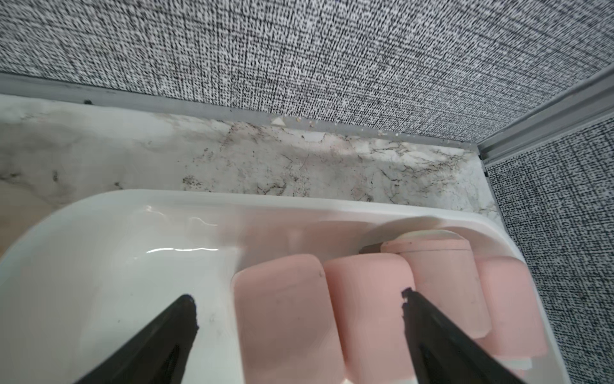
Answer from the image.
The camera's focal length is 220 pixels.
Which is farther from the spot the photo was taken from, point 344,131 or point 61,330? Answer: point 344,131
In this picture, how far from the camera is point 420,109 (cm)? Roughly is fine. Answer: 30
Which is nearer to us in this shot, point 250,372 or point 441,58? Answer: point 250,372
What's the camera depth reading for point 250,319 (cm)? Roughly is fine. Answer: 11
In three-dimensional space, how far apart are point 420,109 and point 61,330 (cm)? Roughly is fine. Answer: 39
